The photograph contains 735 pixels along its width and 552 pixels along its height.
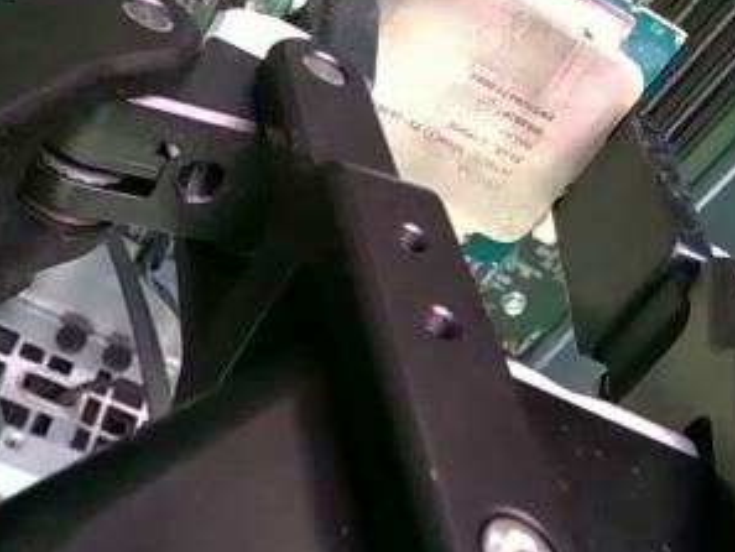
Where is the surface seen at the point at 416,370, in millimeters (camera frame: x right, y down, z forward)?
(4, 7, 76)

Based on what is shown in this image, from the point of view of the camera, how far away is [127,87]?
0.331 ft

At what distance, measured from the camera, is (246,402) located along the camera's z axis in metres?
0.078

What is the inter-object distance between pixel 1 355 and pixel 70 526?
0.288 meters

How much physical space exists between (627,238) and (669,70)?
4.98 inches

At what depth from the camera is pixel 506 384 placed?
0.265 ft

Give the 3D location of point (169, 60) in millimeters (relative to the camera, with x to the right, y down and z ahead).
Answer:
(-21, -23, 105)

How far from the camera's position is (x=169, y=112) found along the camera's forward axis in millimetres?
103

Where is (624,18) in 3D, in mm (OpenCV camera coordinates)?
(39, -39, 143)

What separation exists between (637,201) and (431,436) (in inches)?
3.25

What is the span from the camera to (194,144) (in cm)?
10.6

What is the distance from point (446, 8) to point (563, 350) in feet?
0.610

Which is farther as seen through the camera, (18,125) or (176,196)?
(176,196)

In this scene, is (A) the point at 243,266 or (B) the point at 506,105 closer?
(A) the point at 243,266

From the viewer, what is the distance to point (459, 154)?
0.156 m

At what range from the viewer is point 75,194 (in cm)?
10.4

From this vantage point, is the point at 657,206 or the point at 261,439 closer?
the point at 261,439

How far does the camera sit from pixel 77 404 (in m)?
0.333

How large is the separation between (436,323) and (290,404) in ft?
0.047

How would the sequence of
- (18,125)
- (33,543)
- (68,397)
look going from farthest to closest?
1. (68,397)
2. (18,125)
3. (33,543)

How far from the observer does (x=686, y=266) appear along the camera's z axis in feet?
0.427

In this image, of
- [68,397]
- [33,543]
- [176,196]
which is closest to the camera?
[33,543]

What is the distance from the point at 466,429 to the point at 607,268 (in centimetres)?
7.6
